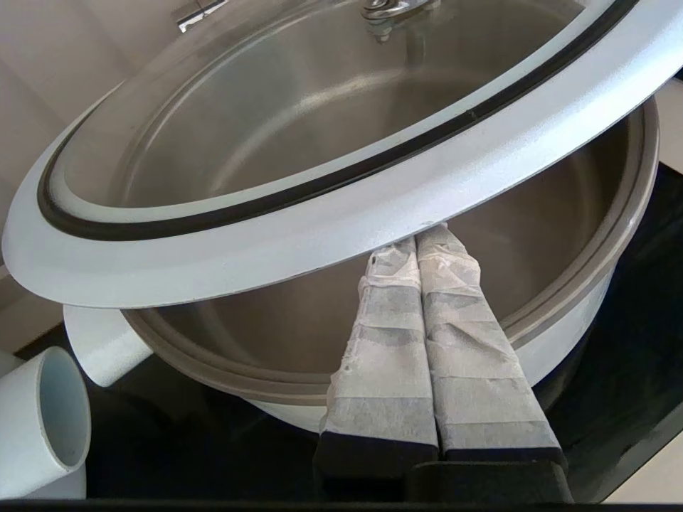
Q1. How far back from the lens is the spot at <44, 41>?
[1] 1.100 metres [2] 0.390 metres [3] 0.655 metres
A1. 2

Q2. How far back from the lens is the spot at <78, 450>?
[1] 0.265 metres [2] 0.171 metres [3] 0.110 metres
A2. 1

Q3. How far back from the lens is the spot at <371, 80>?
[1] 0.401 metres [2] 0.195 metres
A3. 1

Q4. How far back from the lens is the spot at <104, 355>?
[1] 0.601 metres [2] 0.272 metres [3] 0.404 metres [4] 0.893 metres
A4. 2

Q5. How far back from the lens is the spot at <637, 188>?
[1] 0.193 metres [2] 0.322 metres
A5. 1

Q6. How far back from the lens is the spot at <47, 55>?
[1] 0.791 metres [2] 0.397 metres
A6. 2

